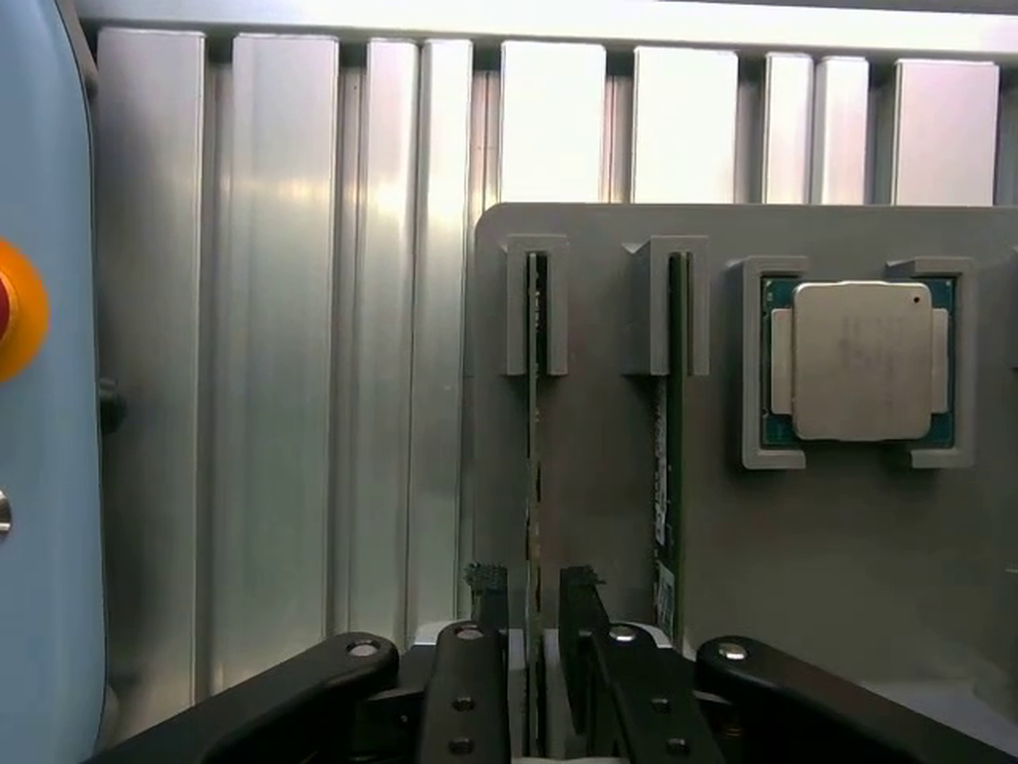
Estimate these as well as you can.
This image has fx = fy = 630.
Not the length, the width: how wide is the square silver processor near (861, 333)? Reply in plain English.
Somewhere near 0.039 m.
